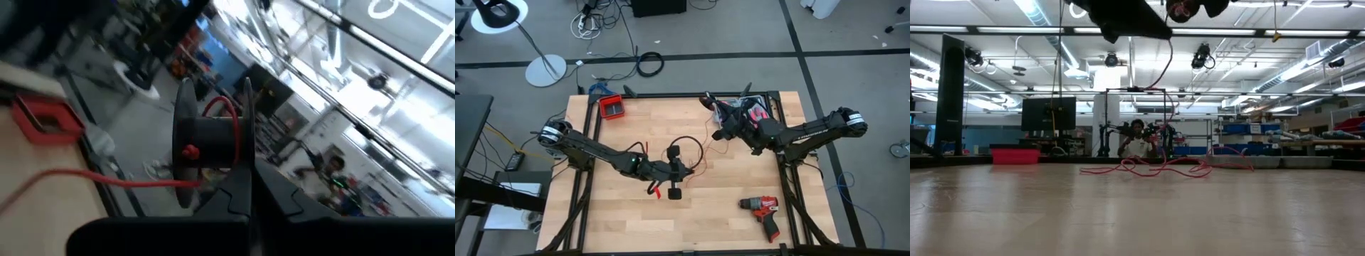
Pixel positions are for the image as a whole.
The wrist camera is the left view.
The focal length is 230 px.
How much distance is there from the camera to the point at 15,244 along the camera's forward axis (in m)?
0.334

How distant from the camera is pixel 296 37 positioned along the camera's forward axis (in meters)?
3.913

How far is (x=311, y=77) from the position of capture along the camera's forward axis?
390.8cm

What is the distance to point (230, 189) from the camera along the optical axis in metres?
0.073

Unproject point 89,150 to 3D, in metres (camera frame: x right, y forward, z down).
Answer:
(-0.347, 0.570, 0.053)

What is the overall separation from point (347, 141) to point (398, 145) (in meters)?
0.732

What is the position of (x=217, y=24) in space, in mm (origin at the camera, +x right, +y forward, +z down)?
(-233, 4370, -2000)

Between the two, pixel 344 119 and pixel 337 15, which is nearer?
pixel 337 15

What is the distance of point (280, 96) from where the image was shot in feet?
8.308

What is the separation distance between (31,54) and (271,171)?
117.28 inches

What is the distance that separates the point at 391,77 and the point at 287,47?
1.649 m

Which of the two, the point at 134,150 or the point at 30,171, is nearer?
the point at 30,171

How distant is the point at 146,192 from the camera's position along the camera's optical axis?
1.899 metres

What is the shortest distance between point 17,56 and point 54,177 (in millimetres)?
2372

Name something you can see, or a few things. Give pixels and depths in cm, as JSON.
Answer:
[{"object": "black spool", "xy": [212, 138], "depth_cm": 12.3}]

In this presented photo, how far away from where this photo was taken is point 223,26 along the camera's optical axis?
14.262 feet

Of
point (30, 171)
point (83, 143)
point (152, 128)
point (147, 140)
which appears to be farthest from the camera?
point (152, 128)

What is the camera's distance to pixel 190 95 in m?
0.134
